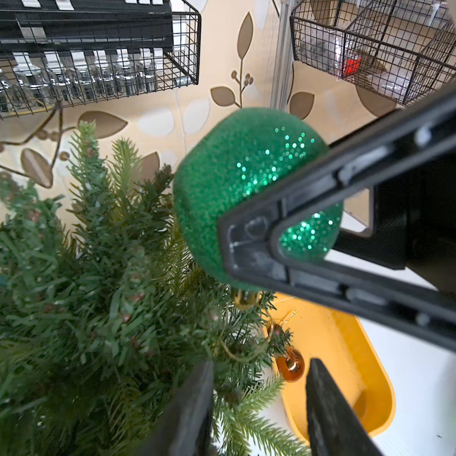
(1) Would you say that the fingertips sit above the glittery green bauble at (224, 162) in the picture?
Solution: No.
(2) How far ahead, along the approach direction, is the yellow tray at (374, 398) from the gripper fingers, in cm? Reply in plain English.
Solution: Along the gripper's pointing direction, the yellow tray at (374, 398) lies ahead of the fingertips by 17.8 centimetres.
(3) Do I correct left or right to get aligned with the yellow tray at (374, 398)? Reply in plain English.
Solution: With respect to the fingers, the yellow tray at (374, 398) is located on the right.
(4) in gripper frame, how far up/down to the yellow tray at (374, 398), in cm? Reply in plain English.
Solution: The up/down offset of the yellow tray at (374, 398) from the tool axis, in the gripper's own frame, is 31.2 centimetres down.
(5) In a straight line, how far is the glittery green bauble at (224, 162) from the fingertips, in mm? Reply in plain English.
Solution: The distance from the fingertips to the glittery green bauble at (224, 162) is 73 millimetres.
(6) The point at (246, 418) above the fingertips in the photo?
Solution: No.
